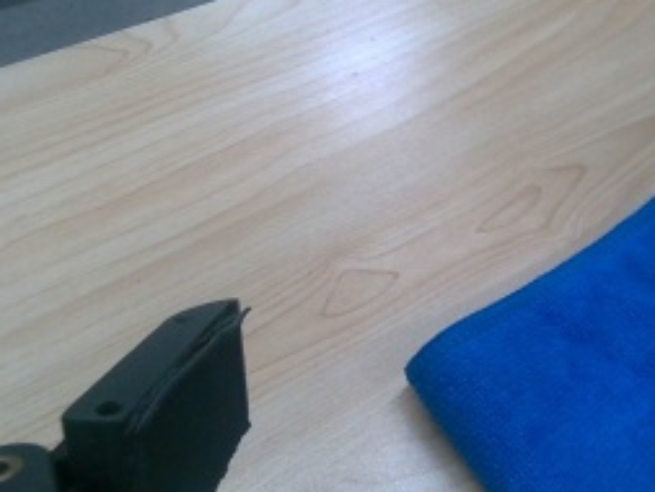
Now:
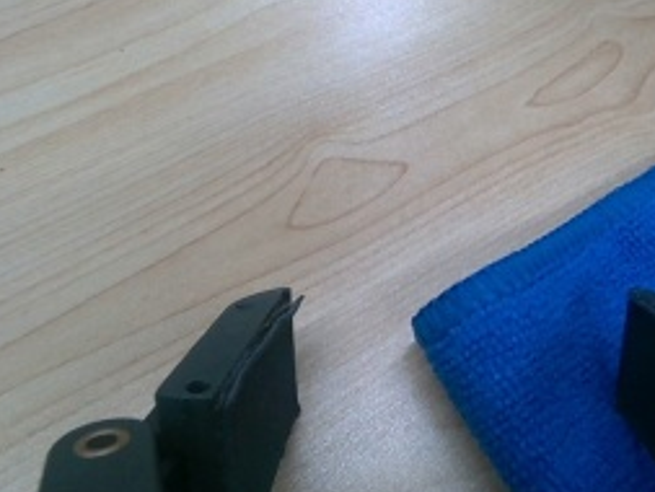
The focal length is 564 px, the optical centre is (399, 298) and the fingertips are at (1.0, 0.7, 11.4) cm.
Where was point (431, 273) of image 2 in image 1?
[415, 342]
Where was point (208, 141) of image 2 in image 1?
[269, 258]
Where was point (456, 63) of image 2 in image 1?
[430, 203]
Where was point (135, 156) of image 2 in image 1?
[223, 270]
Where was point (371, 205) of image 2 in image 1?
[375, 300]
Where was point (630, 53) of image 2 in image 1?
[546, 193]
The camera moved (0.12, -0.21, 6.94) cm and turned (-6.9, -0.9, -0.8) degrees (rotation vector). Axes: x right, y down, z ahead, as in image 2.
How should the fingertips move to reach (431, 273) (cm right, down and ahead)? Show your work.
Match in image 1: (415, 342)
Lens distortion: small
Without the rotation = (415, 342) rotated by (6.9, 0.9, 0.8) degrees = (424, 274)
Shift in x = 424 - 431 = -7 px, too small to triangulate
Depth ~ 12.0 cm
Right of the camera = (x - centre x) * depth / focal length = (431 - 399) * 12.0 / 564 = 0.7 cm
Down from the camera = (y - centre y) * depth / focal length = (273 - 298) * 12.0 / 564 = -0.5 cm
Offset = (right, down, depth) - fingertips = (0.7, -0.5, 12.0) - (1.0, 0.7, 11.4) = (-0.3, -1.2, 0.6) cm
Would the fingertips close on that exact spot? maybe
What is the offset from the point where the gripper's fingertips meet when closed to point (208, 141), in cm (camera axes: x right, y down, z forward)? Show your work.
Match in image 1: (269, 258)
Lens distortion: small
Without the rotation = (269, 258) rotated by (6.9, 0.9, 0.8) degrees = (277, 187)
Shift in x = 277 - 208 = 69 px
Pixels from centre = 277 - 399 = -122 px
Depth = (focal length * move right - pixels from centre * move ahead) / shift = (564 * 0.12 - (-122) * 6.94) / 69 = (67.68 - (-846.68)) / 69 = 914.36 / 69 = 13.3 cm
Right of the camera = (x - centre x) * depth / focal length = (208 - 399) * 13.3 / 564 = -4.5 cm
Down from the camera = (y - centre y) * depth / focal length = (141 - 298) * 13.3 / 564 = -3.7 cm
Offset = (right, down, depth) - fingertips = (-4.5, -3.7, 13.3) - (1.0, 0.7, 11.4) = (-5.5, -4.4, 1.9) cm
Would the fingertips close on that exact spot? no
